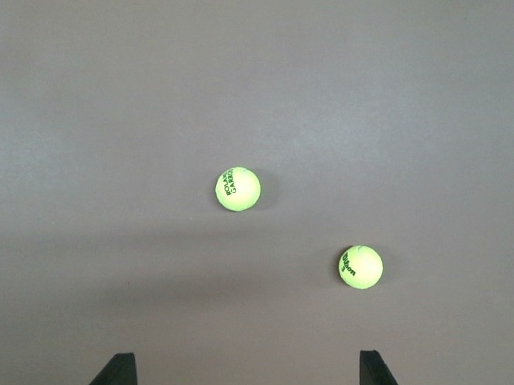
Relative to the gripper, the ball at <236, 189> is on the left.
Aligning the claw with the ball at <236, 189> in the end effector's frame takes 1.5 inches to the left and 2.3 inches up.
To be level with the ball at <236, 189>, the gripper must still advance 15.9 inches.
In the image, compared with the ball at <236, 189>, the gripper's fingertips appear lower.
